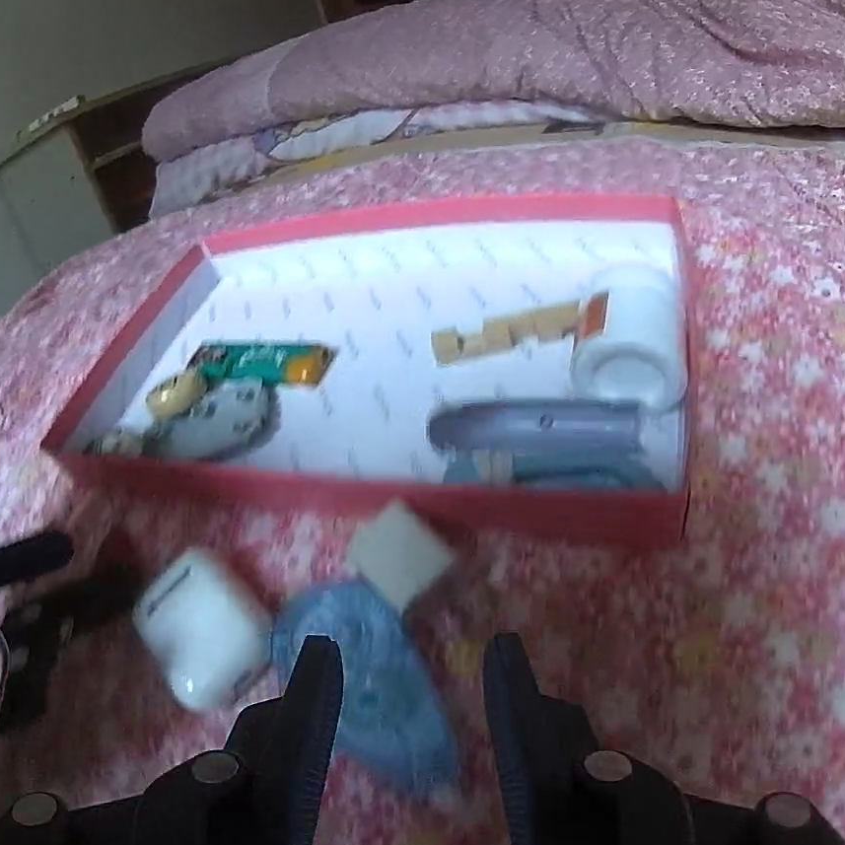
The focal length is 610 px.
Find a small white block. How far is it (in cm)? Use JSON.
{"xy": [401, 559], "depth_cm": 17.5}
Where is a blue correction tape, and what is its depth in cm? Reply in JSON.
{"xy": [386, 673], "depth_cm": 17.0}
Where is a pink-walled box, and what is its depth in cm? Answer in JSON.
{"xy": [396, 500], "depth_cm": 19.1}
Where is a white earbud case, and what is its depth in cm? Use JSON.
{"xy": [204, 623], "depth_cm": 18.7}
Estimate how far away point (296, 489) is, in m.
0.204
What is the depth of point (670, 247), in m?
0.254
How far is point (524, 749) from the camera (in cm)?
8.6
